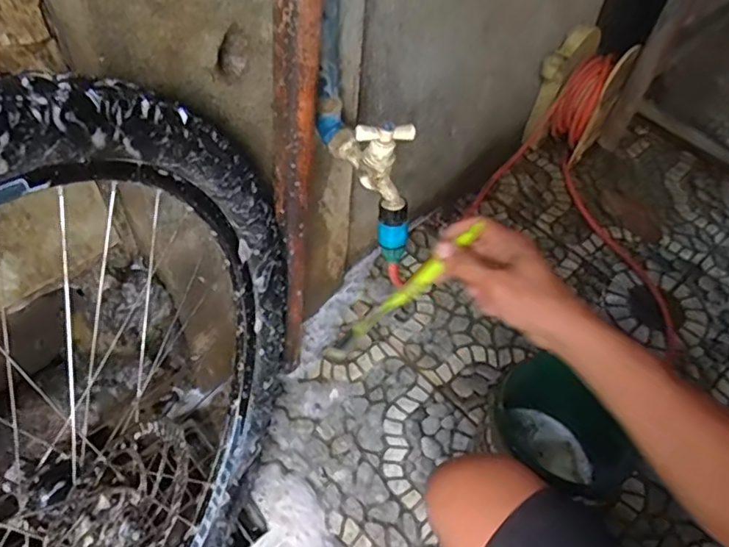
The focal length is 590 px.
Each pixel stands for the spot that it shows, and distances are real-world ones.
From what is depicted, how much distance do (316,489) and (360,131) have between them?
50.6 cm

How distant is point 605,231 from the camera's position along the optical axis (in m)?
1.145

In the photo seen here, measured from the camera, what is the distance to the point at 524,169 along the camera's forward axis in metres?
1.255

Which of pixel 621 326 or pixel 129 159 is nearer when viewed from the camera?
pixel 129 159

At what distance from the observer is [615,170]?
1.288m

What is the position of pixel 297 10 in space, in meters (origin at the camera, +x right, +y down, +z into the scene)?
(-0.052, -0.205, 0.455)

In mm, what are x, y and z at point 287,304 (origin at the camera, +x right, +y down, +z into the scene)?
(-98, 40, 741)

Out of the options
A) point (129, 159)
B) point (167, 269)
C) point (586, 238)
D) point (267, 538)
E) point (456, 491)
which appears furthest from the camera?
point (586, 238)

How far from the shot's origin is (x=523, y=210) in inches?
46.68

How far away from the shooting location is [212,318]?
2.575 ft

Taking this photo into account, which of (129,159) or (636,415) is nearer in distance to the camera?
(129,159)

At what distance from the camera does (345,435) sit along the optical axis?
87.1cm

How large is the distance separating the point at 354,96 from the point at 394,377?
449mm

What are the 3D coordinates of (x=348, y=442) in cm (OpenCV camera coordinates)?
(-2.4, 24.9, 86.4)

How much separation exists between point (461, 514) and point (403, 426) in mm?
363

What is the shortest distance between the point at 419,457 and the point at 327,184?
1.350 feet

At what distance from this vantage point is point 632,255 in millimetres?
1117

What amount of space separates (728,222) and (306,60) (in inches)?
40.33

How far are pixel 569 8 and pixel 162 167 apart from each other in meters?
0.913

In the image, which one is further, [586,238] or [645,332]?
[586,238]

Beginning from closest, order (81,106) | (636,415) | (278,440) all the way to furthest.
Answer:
(81,106), (636,415), (278,440)

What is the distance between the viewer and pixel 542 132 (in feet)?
4.074

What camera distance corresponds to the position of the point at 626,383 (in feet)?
1.571
